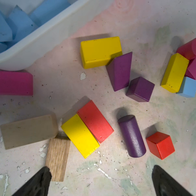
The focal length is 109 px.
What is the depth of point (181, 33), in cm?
21.5
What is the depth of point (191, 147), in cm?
22.9
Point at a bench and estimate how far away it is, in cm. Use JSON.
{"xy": [116, 20], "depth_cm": 18.6}
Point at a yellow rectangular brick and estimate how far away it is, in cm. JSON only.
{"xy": [174, 71], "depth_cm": 19.6}
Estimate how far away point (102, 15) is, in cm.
18.0
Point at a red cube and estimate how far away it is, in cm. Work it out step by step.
Position in the image: (160, 145)
Edge pixels: (150, 151), (171, 139)
Span in the image = sqrt((171 - 150)**2 + (151 - 139)**2) = 24 px
True span ~ 4.2 cm
Depth = focal length * true span / span in the image = 109 * 4.2 / 24 = 19.1 cm
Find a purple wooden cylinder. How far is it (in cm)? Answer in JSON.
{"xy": [132, 135], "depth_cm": 16.8}
